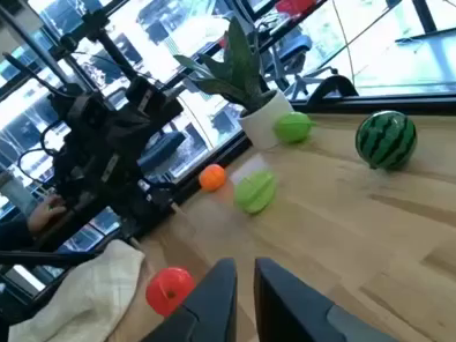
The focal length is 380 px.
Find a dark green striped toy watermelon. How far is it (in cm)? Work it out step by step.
Position in the image: (386, 132)
Edge pixels: (386, 111), (386, 169)
Span in pixels = 169 - 111 = 58 px
Physical span ≈ 6.3 cm
Depth = focal length · physical span / span in pixels = 380 · 6.3 / 58 = 41.3 cm
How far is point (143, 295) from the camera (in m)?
0.556
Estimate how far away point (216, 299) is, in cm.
7.7
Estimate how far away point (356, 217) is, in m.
0.398
